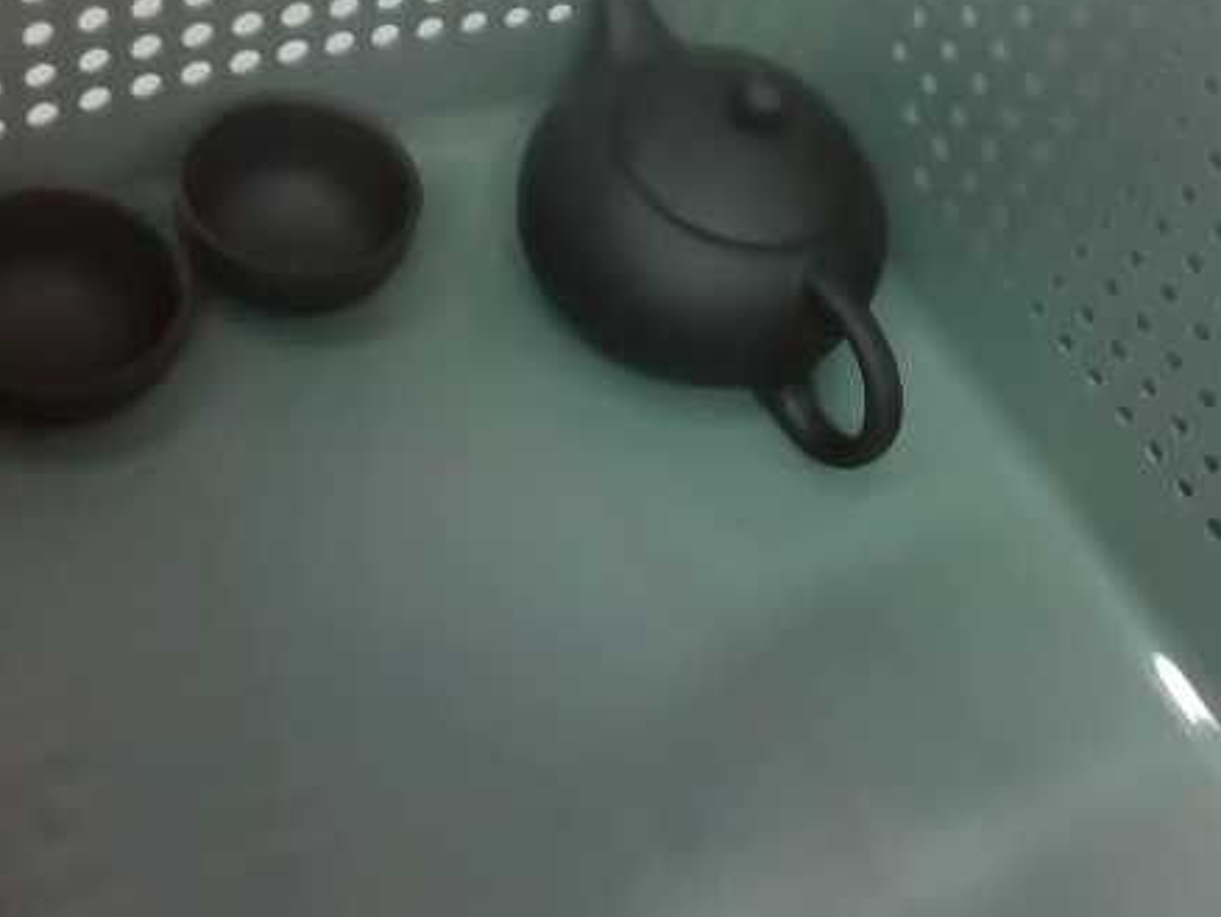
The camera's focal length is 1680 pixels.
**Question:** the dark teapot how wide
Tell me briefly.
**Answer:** The width across the dark teapot works out to 78 mm.

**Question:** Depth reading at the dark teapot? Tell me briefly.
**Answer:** From the viewpoint of this photo, the dark teapot is 338 mm away.

